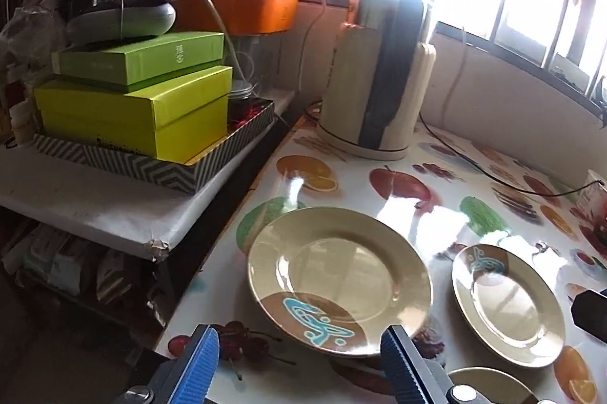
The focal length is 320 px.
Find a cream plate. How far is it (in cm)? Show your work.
Pixel: (331, 275)
Endpoints: (255, 239), (422, 322)
Size in pixels = sqrt((422 - 255)**2 + (322 - 239)**2) = 186 px
True size ~ 14.5 cm
Depth = focal length * true size / size in pixels = 320 * 14.5 / 186 = 24.9 cm
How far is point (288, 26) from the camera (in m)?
0.448
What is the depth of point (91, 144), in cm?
31.7
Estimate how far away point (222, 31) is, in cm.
35.7
